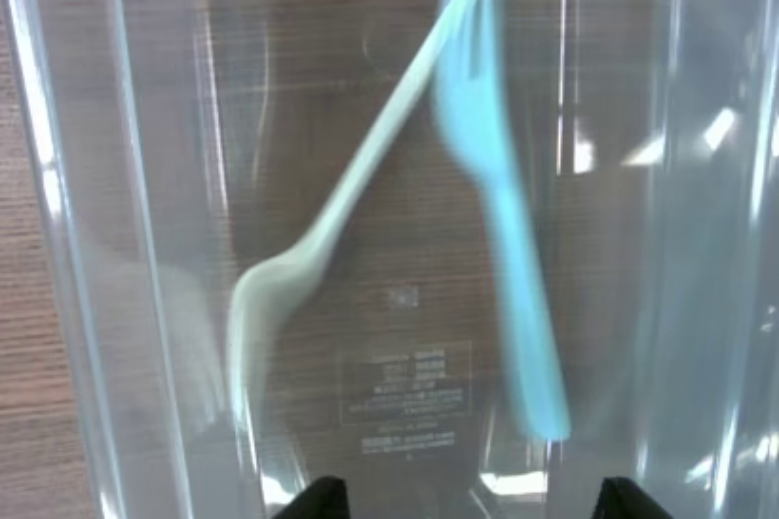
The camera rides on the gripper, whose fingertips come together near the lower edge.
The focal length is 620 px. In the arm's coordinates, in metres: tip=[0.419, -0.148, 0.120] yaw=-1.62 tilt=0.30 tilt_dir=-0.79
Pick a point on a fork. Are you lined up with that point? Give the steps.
Fork: pixel (468, 88)
Where the gripper would land: (403, 298)
Offset right in the image ≈ 0.022 m
Offset up in the image ≈ 0.071 m
Image right, in the arm's axes = (cos(yaw), sin(yaw)) = (cos(-1.62), sin(-1.62)) = (-0.049, -0.999)
Image up, in the arm's axes = (-sin(yaw), cos(yaw)) = (0.999, -0.049)
Move = offset right × image right + offset up × image up = 0.022 × (-0.049, -0.999) + 0.071 × (0.999, -0.049) = (0.070, -0.025) m
Target = tip + move = (0.419, -0.148) + (0.070, -0.025) = (0.489, -0.173) m
Distance to move = √(0.070² + (-0.025)²) = 0.074 m
Lined up (within 0.02 m)? 0.074 ≥ 0.02, so no
